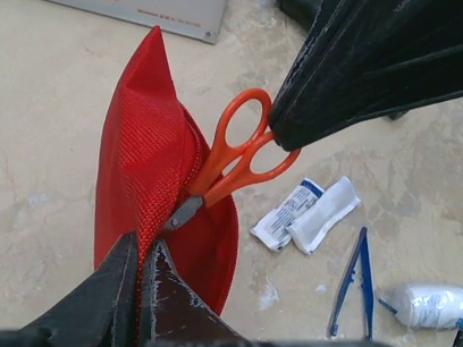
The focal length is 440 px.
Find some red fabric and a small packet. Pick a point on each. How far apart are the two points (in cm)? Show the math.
Red fabric: pixel (153, 151), depth ≈ 15.2 cm
Small packet: pixel (428, 306), depth ≈ 33.4 cm
Difference in the image plane ≈ 23.1 cm
Depth difference = 33.4 − 15.2 = 18.2 cm
Total distance = √(difference in the image plane² + depth difference²) = √(23.1² + 18.2²) = 29.4 cm
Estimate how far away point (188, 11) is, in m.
0.491
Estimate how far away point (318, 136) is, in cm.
16.1
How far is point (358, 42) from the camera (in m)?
0.129
